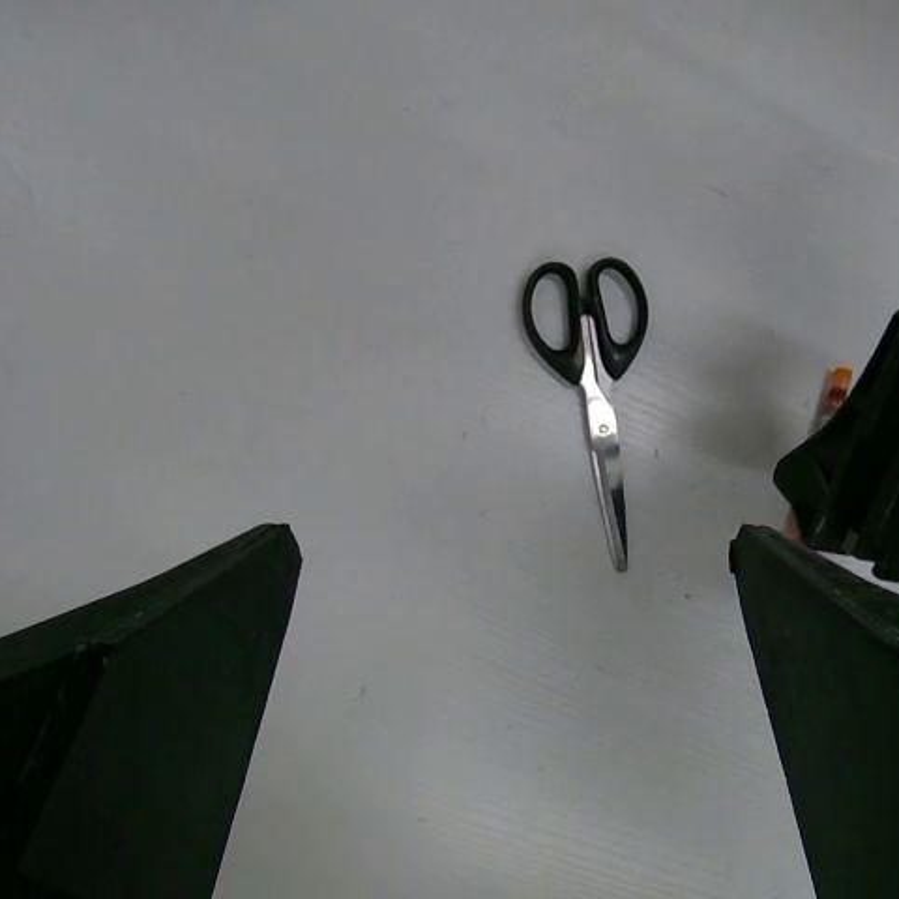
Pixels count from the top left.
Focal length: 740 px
| the scissors seen at (594,347) z distance from camera (millimetres) | 366 |
| required lateral move for the scissors seen at (594,347) | right |
